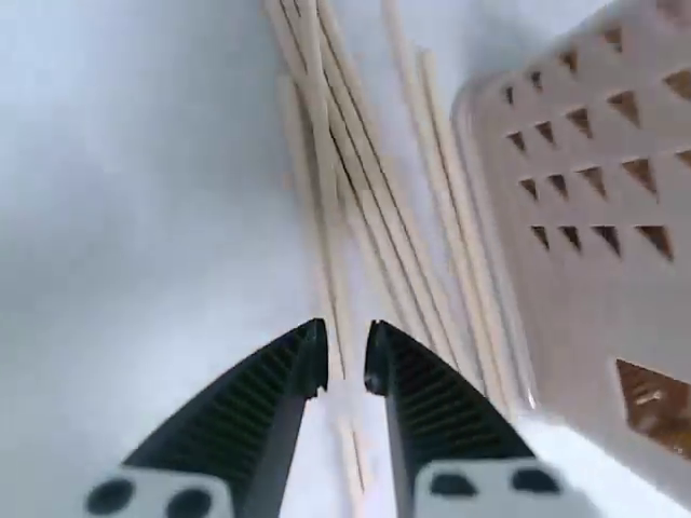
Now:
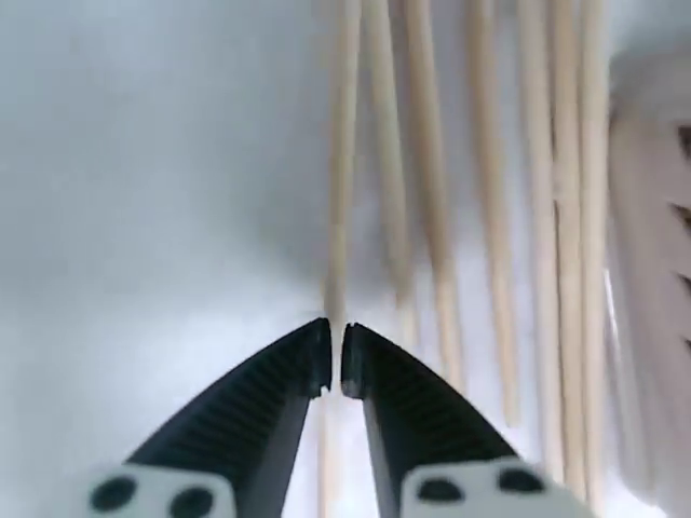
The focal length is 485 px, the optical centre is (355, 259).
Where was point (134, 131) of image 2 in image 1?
[117, 227]
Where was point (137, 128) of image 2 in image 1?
[119, 225]
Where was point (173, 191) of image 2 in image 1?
[149, 266]
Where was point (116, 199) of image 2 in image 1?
[106, 279]
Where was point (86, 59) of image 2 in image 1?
[80, 184]
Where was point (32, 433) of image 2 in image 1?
[42, 499]
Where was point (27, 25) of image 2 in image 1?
[35, 167]
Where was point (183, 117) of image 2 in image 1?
[152, 212]
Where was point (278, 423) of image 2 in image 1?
on the gripper
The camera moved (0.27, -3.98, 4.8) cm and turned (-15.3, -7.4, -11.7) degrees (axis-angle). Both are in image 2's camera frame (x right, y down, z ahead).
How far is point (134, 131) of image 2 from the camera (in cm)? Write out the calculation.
Match in image 1: (117, 227)
Lens distortion: small
Corrected for the turn = (117, 227) rotated by (15.3, 7.4, 11.7) degrees = (202, 54)
Parallax in y = 54 - 131 = -77 px
Pixels from centre = 54 - 259 = -205 px
Depth = (focal length · move down - pixels from centre · move ahead) / parallax = (485 · (-3.98) - (-205) · 4.8) / (-77) = (-1930.3 - (-984)) / (-77) = -946.3 / (-77) = 12.3 cm
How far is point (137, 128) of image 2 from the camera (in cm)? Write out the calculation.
Match in image 1: (119, 225)
Lens distortion: small
Corrected for the turn = (119, 225) rotated by (15.3, 7.4, 11.7) degrees = (204, 52)
Parallax in y = 52 - 128 = -76 px
Pixels from centre = 52 - 259 = -207 px
Depth = (focal length · move down - pixels from centre · move ahead) / parallax = (485 · (-3.98) - (-207) · 4.8) / (-76) = (-1930.3 - (-993.6)) / (-76) = -936.7 / (-76) = 12.3 cm
